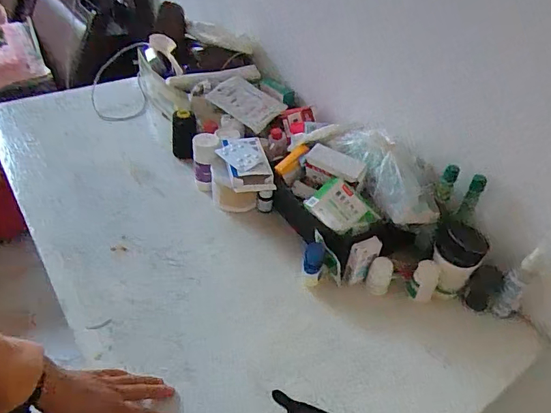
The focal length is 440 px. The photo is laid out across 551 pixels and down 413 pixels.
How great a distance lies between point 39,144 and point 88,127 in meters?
0.127

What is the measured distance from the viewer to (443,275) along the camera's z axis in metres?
0.711

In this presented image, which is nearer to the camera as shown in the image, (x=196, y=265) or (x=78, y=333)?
(x=78, y=333)

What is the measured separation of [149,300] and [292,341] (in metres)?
0.235

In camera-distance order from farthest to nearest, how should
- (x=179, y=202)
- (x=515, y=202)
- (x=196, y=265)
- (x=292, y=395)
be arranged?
(x=179, y=202) > (x=196, y=265) > (x=515, y=202) > (x=292, y=395)

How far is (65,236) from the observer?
2.652ft

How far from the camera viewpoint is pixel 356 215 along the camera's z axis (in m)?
0.710

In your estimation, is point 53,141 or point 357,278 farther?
point 53,141

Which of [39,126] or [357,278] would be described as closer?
[357,278]

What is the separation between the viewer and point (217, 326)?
67.0 centimetres

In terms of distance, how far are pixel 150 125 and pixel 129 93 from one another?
14.9 centimetres

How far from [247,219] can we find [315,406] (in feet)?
1.237

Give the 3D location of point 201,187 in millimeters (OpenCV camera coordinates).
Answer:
(-153, -39, 919)

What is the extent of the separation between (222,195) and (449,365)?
49.5cm

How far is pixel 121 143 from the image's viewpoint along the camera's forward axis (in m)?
1.068

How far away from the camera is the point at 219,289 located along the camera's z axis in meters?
0.720

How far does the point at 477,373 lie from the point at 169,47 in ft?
3.155

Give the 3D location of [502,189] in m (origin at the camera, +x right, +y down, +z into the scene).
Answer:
(0.342, -0.026, 0.668)

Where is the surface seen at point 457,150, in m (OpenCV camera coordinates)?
(0.302, -0.092, 0.735)

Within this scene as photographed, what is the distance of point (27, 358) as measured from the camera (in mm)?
441

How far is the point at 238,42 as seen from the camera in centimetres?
103.9

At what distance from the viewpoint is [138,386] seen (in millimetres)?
553

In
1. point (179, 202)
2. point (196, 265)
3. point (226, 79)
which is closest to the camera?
point (196, 265)
